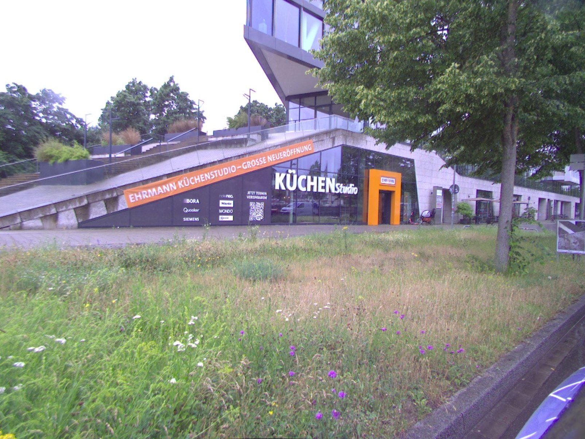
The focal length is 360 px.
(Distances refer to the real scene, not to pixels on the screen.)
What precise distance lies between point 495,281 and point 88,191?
49.1 feet

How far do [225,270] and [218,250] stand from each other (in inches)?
79.4

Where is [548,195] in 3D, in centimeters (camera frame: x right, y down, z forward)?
(4351, -392, 6479)

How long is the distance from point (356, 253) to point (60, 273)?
698cm

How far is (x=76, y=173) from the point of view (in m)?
14.7

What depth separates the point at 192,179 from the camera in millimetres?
17737

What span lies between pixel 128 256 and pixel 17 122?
3641 cm

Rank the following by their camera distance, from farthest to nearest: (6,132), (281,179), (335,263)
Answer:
(6,132) > (281,179) > (335,263)

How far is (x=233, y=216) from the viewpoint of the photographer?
63.8ft

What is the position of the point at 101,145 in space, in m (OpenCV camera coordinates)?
(-13.65, -5.07, 25.07)

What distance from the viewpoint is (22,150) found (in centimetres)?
3398

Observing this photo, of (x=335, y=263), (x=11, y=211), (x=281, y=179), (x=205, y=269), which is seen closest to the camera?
(x=205, y=269)

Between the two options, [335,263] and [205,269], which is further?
[335,263]

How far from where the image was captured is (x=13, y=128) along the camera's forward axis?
107ft

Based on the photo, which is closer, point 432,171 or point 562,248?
point 562,248

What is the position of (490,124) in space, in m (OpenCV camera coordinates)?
(4.12, -1.90, 7.83)

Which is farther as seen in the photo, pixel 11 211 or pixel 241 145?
pixel 241 145

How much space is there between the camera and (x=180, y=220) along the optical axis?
1746 centimetres

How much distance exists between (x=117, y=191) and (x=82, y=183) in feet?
9.82

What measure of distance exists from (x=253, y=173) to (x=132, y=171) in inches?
256

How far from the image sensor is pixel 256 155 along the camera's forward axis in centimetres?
2017

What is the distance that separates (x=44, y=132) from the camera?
123 ft

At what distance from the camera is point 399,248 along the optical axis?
10672 millimetres
